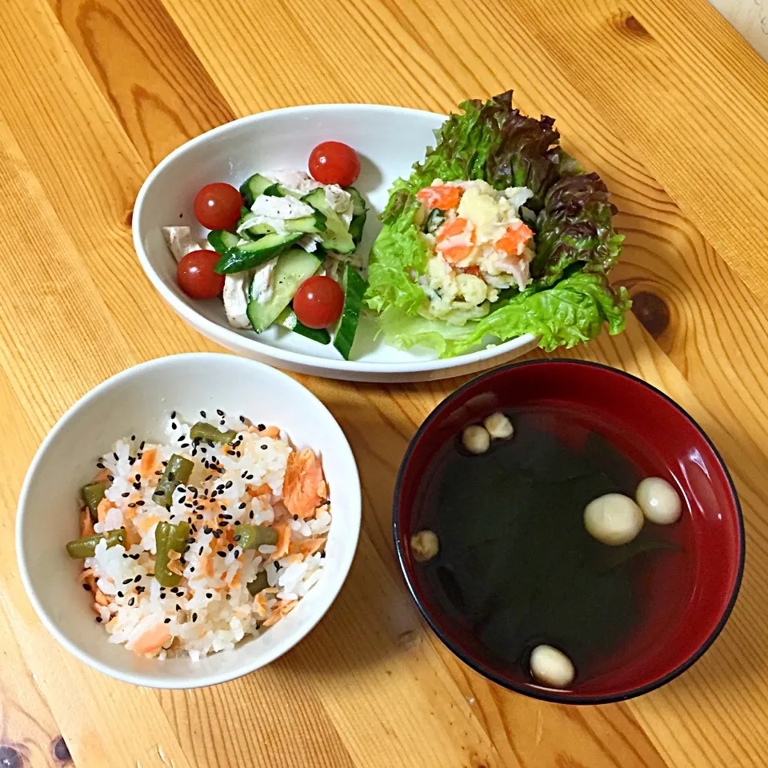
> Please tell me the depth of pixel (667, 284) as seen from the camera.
47.8 cm
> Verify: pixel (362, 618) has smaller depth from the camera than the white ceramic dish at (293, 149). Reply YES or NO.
YES
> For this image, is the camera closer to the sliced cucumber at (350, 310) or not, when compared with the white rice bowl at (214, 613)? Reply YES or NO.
NO
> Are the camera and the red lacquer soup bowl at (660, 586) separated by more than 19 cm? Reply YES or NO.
YES
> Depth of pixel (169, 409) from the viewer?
42.9 cm
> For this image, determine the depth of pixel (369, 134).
50.6 cm
